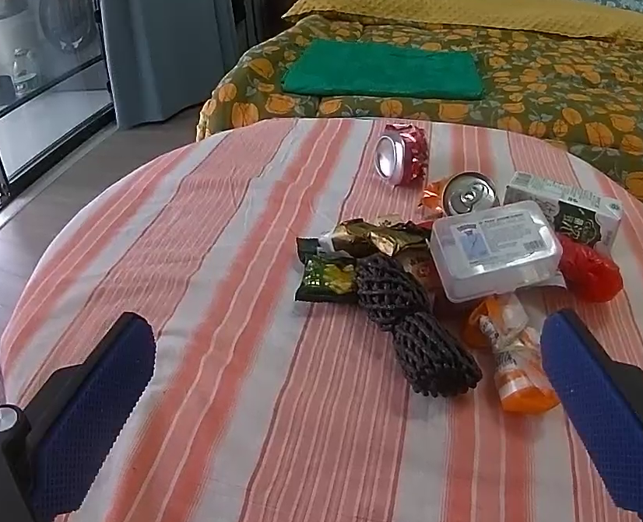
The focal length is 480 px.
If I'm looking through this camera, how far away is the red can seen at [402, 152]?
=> Roughly 49.0 centimetres
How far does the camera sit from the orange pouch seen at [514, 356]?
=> Roughly 29.4 centimetres
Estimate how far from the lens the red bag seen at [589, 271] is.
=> Roughly 33.7 centimetres
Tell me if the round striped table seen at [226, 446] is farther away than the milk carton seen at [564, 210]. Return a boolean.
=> False
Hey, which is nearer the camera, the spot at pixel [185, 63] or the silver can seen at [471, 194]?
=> The silver can seen at [471, 194]
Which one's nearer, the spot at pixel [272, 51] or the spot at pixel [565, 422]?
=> The spot at pixel [565, 422]
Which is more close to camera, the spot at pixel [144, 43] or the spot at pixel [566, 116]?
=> The spot at pixel [566, 116]
